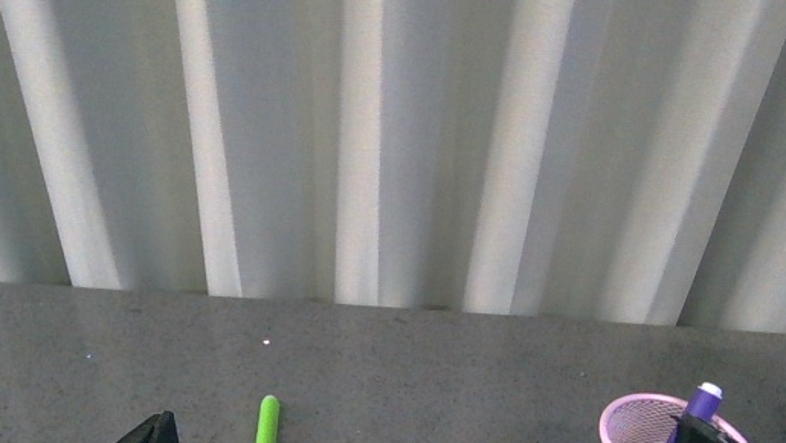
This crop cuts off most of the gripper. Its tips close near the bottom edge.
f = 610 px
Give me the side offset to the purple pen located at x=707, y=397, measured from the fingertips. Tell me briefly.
About 20.6 cm to the right, I think.
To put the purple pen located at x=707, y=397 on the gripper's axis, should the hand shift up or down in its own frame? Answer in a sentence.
The gripper should go down.
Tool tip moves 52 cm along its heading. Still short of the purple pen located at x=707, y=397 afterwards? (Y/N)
N
